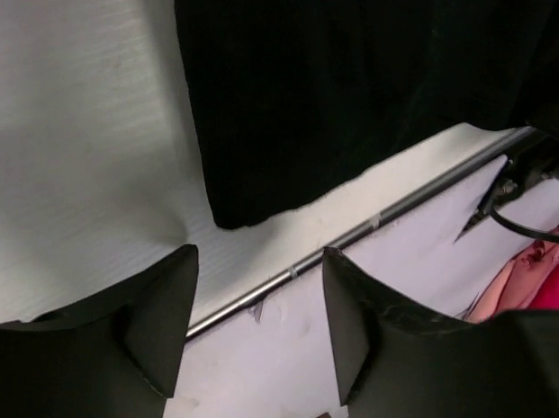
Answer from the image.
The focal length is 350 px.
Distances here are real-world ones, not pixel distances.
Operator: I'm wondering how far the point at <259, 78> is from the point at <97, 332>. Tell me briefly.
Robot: roughly 8.8 cm
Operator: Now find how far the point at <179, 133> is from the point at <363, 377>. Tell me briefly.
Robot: About 8.8 cm apart.
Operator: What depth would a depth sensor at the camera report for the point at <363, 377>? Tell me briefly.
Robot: It's roughly 8.0 cm from the lens.
